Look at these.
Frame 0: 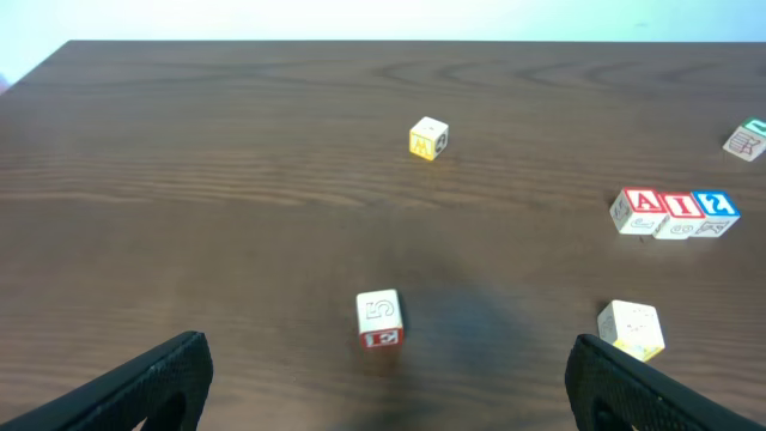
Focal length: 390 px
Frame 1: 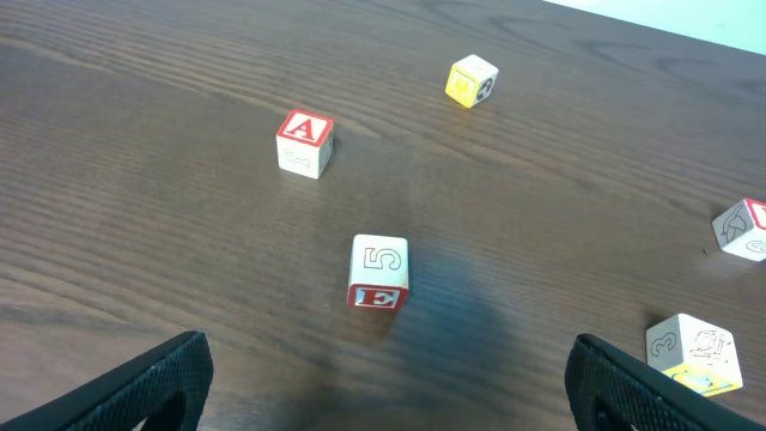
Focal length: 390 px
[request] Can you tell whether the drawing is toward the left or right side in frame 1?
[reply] right
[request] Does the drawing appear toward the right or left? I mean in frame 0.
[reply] right
